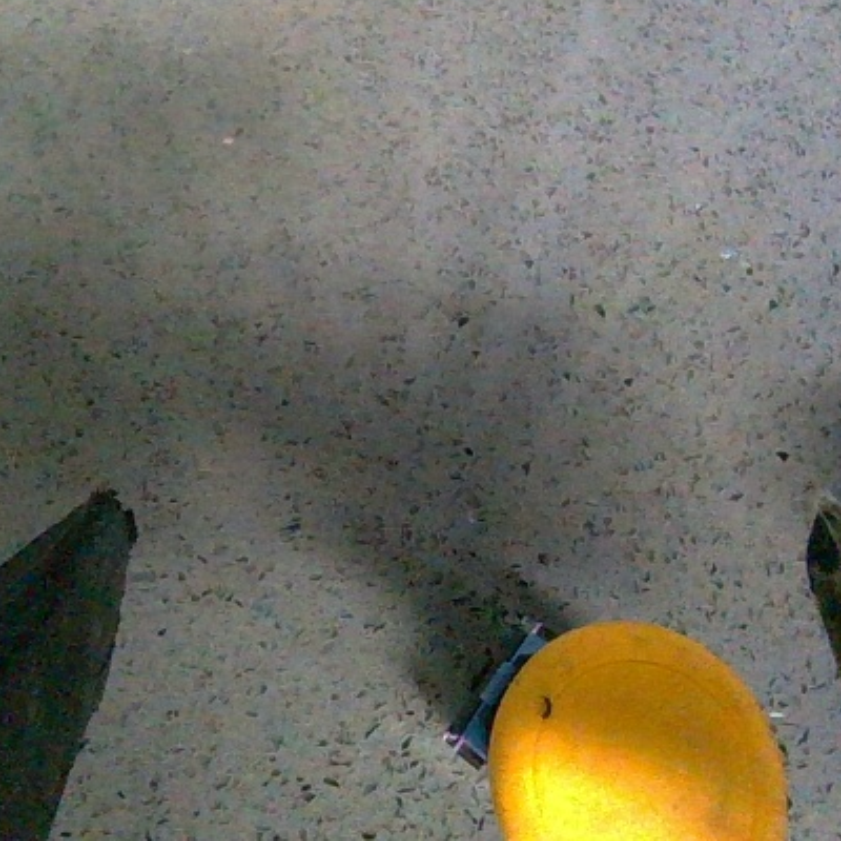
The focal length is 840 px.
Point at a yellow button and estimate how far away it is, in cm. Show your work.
Pixel: (638, 734)
Endpoints: (490, 730), (772, 730)
Size in pixels = 772 - 490 = 282 px
True size ≈ 3.7 cm
Distance = focal length · true size / size in pixels = 840 · 3.7 / 282 = 11.0 cm
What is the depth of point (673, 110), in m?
0.248
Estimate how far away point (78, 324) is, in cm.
22.3
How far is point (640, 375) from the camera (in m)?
0.212
